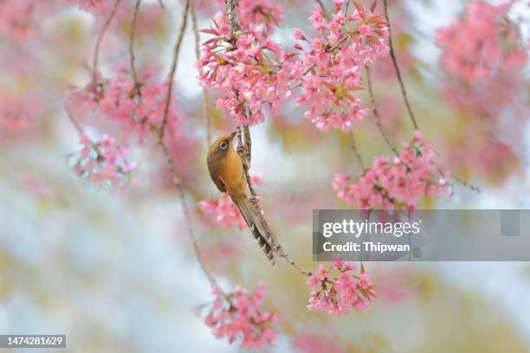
What's the distance to the bird located at [239, 191] from the camera position?
Options: 2.33 m | 1.31 m
1.31 m

closer one? the spot at [519, 152] / the cherry blossom cluster located at [397, 179]
Options: the spot at [519, 152] | the cherry blossom cluster located at [397, 179]
the cherry blossom cluster located at [397, 179]

I'm trying to figure out if the spot at [452, 156] or the spot at [295, 74] is closer to the camera. Which?
Options: the spot at [452, 156] | the spot at [295, 74]
the spot at [295, 74]

If you stretched a string from the spot at [519, 152] straight to the cherry blossom cluster located at [397, 179], how long would it be?
Options: 0.29 m | 0.63 m
0.63 m

Depth to the spot at [134, 97], please.
Options: 1.56 m | 3.32 m | 7.10 m
1.56 m

Any idea how far the spot at [295, 74] is from the bird located at [239, 191]?
Options: 0.08 m | 0.15 m | 0.28 m | 0.52 m
0.28 m

Straight-line distance, the spot at [134, 97] to the spot at [452, 156]?
Options: 7.03 m | 0.77 m | 1.61 m | 3.36 m
0.77 m

